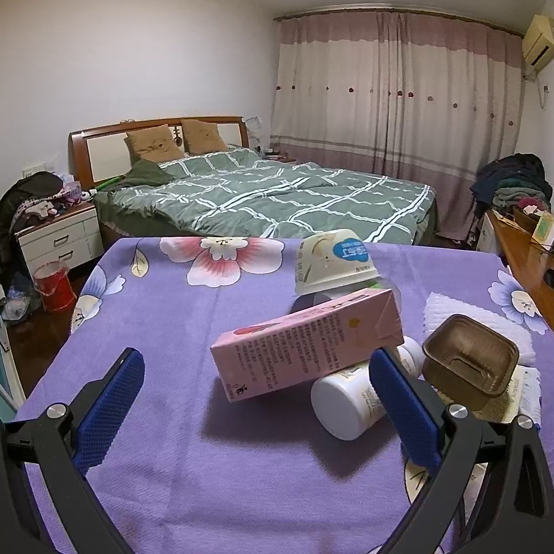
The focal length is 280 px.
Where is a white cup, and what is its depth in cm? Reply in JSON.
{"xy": [336, 262], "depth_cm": 24.1}
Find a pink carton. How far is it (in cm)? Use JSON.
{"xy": [302, 349], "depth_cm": 16.4}
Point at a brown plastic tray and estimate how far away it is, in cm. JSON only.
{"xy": [469, 363], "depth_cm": 16.1}
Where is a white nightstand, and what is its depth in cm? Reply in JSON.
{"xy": [59, 239], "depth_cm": 148.0}
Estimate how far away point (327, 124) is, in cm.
285.7
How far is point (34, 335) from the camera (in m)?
1.26
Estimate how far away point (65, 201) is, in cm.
153.3
